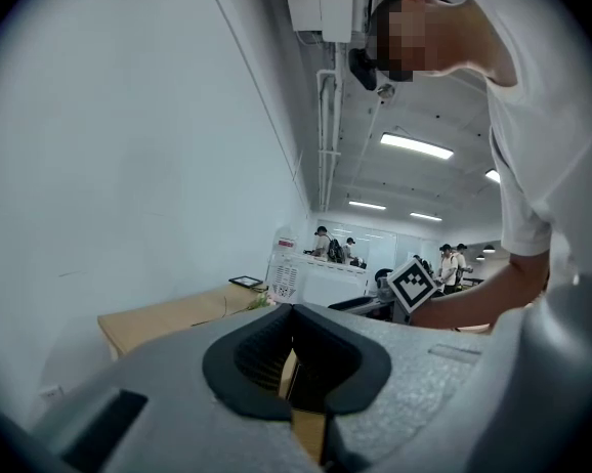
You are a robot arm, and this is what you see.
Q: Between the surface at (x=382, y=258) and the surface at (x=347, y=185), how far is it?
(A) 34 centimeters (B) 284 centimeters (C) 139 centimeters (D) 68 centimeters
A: (B)
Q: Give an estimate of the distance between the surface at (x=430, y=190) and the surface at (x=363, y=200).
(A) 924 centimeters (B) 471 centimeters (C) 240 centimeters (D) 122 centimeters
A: (C)
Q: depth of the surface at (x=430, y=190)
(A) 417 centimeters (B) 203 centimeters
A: (A)
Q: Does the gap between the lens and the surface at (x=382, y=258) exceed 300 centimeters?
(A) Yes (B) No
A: (A)
